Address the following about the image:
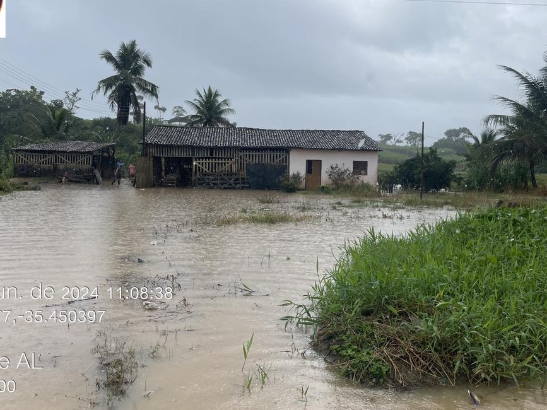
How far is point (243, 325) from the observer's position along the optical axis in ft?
15.5

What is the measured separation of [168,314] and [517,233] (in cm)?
422

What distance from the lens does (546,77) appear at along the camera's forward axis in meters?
17.8

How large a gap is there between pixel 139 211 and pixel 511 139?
1261cm

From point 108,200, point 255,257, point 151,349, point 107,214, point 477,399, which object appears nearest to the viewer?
point 477,399

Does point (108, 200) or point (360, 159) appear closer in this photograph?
point (108, 200)

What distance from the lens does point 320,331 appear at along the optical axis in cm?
430

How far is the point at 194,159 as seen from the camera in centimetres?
2737

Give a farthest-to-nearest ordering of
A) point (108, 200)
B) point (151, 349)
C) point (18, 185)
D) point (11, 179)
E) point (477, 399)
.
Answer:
1. point (11, 179)
2. point (18, 185)
3. point (108, 200)
4. point (151, 349)
5. point (477, 399)

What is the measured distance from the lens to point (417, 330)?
3911mm

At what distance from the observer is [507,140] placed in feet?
57.4

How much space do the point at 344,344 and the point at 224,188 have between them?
22927 millimetres

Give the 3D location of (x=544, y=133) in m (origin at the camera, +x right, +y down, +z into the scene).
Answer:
(9.12, -2.41, 17.35)

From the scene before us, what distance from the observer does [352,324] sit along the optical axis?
4.14 meters

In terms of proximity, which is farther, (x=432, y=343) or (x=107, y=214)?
(x=107, y=214)

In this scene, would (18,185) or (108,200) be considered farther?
(18,185)

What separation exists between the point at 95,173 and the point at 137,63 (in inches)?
487

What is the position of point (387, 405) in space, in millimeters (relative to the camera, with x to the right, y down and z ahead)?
(744, 1311, 3331)

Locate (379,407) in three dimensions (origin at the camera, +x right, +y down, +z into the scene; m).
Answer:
(0.68, 1.31, 3.30)

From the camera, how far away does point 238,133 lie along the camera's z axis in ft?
97.4

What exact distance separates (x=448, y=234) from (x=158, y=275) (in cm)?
368

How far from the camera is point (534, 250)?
5.44 m

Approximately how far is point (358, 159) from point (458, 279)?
23933 millimetres
